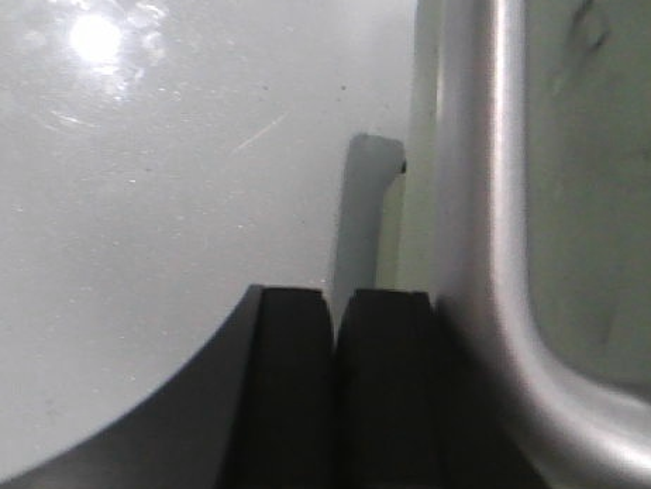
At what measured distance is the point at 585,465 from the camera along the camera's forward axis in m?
0.102

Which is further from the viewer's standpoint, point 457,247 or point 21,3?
point 21,3

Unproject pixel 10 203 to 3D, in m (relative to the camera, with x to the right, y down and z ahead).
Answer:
(-0.135, -0.018, 0.301)

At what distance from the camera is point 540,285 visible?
15.5 centimetres

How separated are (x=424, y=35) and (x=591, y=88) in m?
0.085

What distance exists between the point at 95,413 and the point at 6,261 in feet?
0.241

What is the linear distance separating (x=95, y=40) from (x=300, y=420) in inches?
11.44

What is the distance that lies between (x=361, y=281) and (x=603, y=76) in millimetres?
219

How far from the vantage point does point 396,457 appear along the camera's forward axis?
0.255ft

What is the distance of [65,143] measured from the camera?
314 mm

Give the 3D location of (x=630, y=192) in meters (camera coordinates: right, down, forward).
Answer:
(0.059, -0.010, 0.133)

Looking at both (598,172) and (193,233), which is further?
(193,233)

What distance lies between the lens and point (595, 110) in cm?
14.7

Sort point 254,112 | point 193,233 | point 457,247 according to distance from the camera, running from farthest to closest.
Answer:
point 254,112 > point 193,233 > point 457,247

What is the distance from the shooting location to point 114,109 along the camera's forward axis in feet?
1.064

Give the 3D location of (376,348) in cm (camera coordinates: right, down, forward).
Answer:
(0.7, 1.5, 9.9)

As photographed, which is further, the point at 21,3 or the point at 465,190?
the point at 21,3

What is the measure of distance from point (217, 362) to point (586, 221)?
0.088 metres

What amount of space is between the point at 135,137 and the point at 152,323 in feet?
0.286

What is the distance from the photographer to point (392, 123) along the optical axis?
379mm

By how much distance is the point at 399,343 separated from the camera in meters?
0.101

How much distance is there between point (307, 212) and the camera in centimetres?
35.0

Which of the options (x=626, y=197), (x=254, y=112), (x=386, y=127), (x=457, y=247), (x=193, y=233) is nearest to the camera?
(x=457, y=247)
